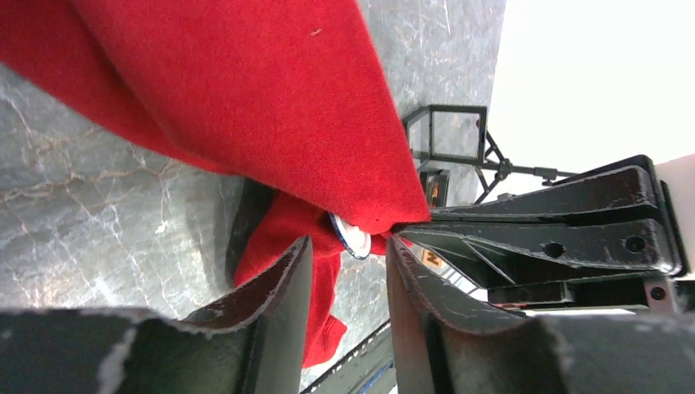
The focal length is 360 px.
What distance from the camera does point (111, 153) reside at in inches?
5.59

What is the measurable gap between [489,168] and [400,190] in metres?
0.582

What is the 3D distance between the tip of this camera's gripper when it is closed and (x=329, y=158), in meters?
0.042

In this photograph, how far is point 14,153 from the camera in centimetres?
11.7

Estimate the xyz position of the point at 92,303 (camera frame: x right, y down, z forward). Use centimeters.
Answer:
(-10.8, 4.3, 14.5)

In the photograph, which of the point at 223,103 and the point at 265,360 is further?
the point at 223,103

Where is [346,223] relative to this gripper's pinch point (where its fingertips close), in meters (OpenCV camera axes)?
(-0.002, -0.005, 0.046)

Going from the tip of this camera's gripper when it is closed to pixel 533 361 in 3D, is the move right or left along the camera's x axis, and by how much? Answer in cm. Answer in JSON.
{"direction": "right", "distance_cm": 1.8}

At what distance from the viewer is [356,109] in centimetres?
16.5

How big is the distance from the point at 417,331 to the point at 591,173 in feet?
0.553

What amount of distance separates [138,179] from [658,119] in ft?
2.739

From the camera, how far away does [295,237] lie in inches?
7.97

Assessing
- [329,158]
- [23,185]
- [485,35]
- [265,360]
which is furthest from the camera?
[485,35]

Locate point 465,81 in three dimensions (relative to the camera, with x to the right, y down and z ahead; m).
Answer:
(0.182, -0.188, 0.571)

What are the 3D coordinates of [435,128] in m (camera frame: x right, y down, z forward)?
(0.110, -0.093, 0.473)

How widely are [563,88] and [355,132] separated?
72.7 cm

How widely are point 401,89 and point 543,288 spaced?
23.7 centimetres

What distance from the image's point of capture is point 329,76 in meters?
0.156

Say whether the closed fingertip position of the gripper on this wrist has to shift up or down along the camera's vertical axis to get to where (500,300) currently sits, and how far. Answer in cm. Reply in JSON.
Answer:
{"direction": "down", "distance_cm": 4.5}

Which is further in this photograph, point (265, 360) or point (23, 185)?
point (23, 185)

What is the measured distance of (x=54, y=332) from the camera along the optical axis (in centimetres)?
3.2

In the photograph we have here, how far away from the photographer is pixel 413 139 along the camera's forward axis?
1.356ft

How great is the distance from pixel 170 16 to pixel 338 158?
85 millimetres

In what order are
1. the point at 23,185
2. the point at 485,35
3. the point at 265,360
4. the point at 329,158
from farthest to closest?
the point at 485,35 > the point at 329,158 > the point at 23,185 > the point at 265,360

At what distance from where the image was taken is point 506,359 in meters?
0.036

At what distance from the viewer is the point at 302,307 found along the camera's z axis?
0.323 ft

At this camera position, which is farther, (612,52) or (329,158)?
(612,52)
